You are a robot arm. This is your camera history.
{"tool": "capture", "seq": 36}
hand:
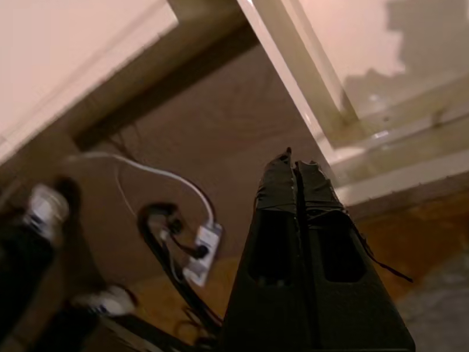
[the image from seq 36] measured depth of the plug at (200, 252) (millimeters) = 1029
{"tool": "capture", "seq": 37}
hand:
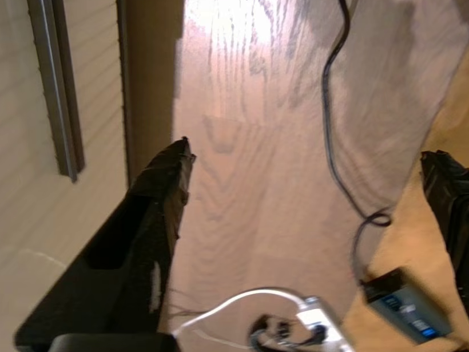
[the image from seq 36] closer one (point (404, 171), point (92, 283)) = point (404, 171)
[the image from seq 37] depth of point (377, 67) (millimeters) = 538
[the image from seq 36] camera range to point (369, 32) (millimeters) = 360
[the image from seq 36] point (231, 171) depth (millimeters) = 904
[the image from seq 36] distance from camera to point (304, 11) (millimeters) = 374
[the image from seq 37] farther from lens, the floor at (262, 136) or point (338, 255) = point (338, 255)
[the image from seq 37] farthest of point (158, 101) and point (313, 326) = point (313, 326)
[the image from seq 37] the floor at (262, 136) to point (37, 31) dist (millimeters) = 393
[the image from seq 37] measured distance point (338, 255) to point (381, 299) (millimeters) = 125
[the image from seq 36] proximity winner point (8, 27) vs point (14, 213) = point (8, 27)
